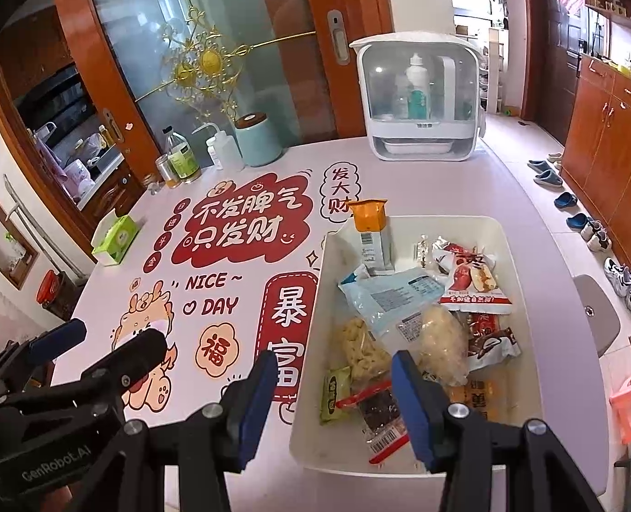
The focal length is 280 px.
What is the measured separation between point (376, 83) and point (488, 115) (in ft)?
8.969

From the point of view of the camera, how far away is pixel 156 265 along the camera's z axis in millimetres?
571

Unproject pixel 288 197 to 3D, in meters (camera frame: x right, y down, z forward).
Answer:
(-0.061, -0.129, 0.606)

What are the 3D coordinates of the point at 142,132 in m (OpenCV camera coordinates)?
(-0.588, -0.430, 0.749)

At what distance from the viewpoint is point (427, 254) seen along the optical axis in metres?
0.377

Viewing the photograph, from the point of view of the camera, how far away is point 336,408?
27.0 cm

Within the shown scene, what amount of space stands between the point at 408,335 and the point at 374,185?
0.372 meters

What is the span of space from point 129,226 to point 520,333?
88.3cm

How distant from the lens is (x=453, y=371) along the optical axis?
221 mm

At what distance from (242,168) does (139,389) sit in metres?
0.623

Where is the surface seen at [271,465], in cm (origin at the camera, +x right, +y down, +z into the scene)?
(-5.9, 25.2, 26.8)

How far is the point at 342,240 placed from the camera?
0.411 m

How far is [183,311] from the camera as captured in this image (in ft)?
1.518

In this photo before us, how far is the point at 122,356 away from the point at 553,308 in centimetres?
48.8

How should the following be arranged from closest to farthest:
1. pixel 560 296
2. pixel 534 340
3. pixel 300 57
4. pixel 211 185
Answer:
pixel 534 340
pixel 560 296
pixel 300 57
pixel 211 185

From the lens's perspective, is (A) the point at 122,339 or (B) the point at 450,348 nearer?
(B) the point at 450,348

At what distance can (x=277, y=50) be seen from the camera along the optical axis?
0.600 meters

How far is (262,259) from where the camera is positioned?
1.628 ft

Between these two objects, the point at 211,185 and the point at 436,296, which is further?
the point at 211,185

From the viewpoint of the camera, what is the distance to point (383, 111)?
53.4 cm

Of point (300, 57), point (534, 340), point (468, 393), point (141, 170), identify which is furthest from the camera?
point (141, 170)

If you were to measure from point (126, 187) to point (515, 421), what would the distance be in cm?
210.0

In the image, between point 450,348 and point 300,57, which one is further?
point 300,57
